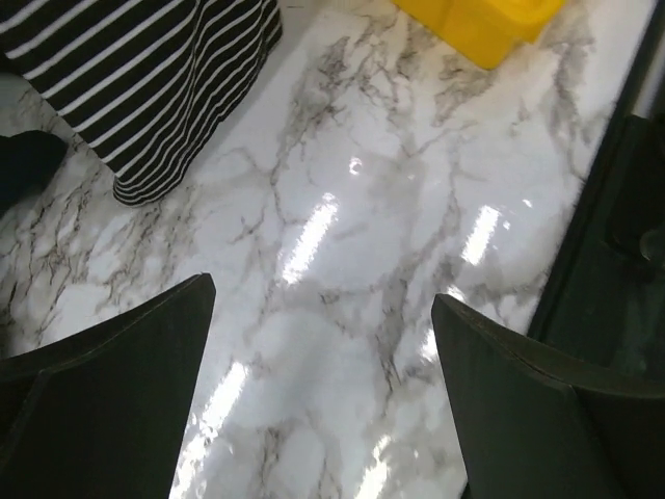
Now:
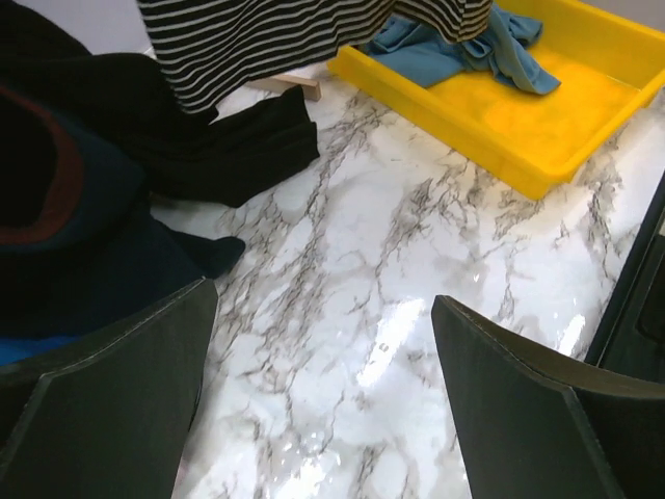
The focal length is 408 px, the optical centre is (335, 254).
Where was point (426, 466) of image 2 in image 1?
[350, 443]
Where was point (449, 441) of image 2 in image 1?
[379, 406]
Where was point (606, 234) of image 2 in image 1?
[573, 116]
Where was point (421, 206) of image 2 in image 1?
[333, 78]
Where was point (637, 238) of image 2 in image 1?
[610, 121]
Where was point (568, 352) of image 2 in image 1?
[526, 278]
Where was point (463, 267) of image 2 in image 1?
[394, 167]
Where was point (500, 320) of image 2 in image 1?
[442, 239]
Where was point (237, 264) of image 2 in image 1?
[56, 176]
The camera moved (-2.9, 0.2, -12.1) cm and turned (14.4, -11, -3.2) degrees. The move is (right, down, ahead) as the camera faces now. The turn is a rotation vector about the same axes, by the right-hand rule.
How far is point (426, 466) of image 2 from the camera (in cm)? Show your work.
In image 1: (350, 443)
Lens distortion: small
Corrected for the turn = (350, 443) rotated by (-14.4, 11, 3.2) degrees = (424, 598)
Shift in y = 598 - 466 = 132 px
Pixels from centre = 598 - 254 = 344 px
Depth = (focal length * move down - pixels from centre * move ahead) / shift = (408 * 0.2 - 344 * (-12.1)) / 132 = (81.6 - (-4162.4)) / 132 = 4244 / 132 = 32.2 cm
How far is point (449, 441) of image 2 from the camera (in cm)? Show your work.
In image 1: (379, 406)
Lens distortion: small
Corrected for the turn = (379, 406) rotated by (-14.4, 11, 3.2) degrees = (460, 553)
Shift in y = 553 - 441 = 112 px
Pixels from centre = 553 - 254 = 299 px
Depth = (focal length * move down - pixels from centre * move ahead) / shift = (408 * 0.2 - 299 * (-12.1)) / 112 = (81.6 - (-3617.9)) / 112 = 3699.5 / 112 = 33.0 cm
